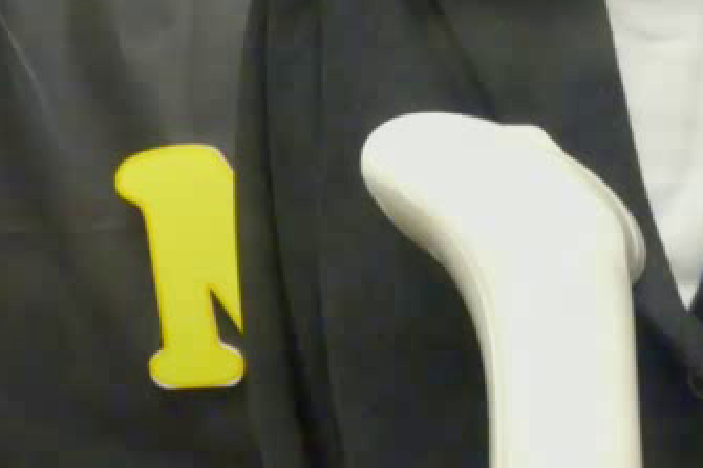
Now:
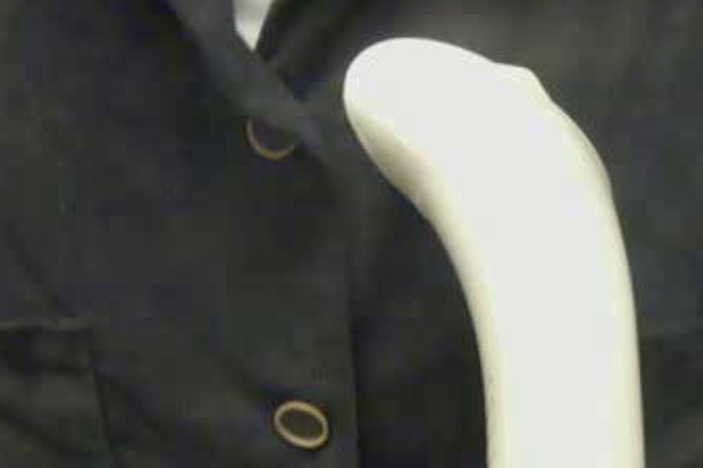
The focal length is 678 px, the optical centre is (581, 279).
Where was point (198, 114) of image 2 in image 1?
[666, 369]
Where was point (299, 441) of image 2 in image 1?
out of view
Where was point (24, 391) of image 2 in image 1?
out of view
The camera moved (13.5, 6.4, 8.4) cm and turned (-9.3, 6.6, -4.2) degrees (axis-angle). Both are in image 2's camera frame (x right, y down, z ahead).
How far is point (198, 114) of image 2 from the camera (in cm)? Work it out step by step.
Match in image 1: (666, 369)
Lens distortion: too large to triangulate
Depth by eye ≈ 20.1 cm
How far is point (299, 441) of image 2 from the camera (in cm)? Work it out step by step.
Match in image 1: out of view, so can't triangulate
Depth by eye ≈ 24.9 cm
